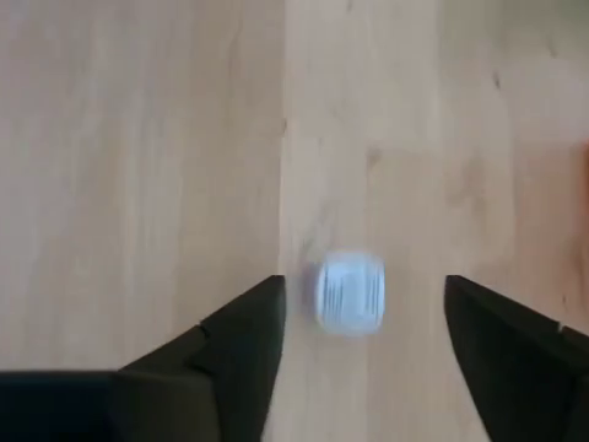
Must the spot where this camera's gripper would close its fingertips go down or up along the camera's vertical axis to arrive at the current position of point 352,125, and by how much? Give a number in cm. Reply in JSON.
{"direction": "up", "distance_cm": 6.9}

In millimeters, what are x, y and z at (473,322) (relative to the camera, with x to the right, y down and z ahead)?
(40, 23, 86)

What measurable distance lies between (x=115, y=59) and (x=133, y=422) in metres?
0.190

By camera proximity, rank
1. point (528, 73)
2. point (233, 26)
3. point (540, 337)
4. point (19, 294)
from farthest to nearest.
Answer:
point (528, 73) → point (233, 26) → point (19, 294) → point (540, 337)

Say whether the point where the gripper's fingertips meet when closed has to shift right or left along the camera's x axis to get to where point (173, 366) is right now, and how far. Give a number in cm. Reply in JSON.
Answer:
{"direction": "left", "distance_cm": 3.8}

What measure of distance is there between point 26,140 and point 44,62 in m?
0.037

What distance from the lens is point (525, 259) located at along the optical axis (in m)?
0.216

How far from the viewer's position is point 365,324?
0.560ft

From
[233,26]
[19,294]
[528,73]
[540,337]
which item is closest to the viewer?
[540,337]

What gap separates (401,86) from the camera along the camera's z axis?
0.215m

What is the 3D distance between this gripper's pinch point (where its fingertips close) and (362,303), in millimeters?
65

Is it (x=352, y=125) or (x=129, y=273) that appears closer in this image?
(x=129, y=273)

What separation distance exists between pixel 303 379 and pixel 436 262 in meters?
0.091

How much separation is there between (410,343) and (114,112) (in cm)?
18.0

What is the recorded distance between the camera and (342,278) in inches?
6.74

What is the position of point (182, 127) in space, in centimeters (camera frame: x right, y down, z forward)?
(-5.2, -4.4, 19.2)

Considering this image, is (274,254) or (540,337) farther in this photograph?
(274,254)

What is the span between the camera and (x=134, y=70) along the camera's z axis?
19.1 cm

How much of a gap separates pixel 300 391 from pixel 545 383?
14.3 centimetres

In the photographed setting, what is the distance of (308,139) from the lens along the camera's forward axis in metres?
0.202

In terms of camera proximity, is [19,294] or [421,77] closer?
[19,294]

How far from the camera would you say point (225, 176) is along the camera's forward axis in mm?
193

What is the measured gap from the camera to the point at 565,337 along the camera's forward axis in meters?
0.066

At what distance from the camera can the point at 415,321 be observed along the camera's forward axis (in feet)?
0.660

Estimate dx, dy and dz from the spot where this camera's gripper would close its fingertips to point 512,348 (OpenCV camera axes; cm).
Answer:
(2.1, 0.5, -3.7)

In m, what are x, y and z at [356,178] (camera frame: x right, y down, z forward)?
(0.032, -0.022, 0.204)
